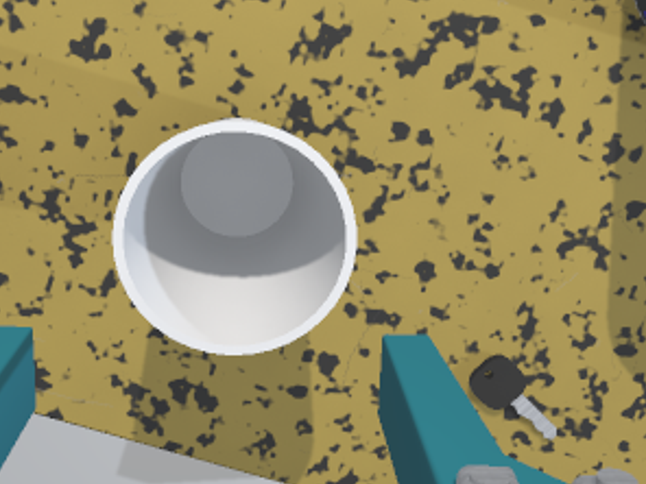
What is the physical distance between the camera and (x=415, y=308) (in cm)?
32.8

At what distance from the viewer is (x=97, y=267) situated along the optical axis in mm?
310

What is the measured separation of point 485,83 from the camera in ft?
0.999

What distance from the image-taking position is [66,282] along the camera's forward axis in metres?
0.310

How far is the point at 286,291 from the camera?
0.258 metres

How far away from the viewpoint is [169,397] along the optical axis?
32.9 cm

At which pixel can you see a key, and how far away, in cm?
[507, 391], 33.9 cm

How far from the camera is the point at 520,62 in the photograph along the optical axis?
303mm

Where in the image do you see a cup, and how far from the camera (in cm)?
(234, 238), 30.6 cm
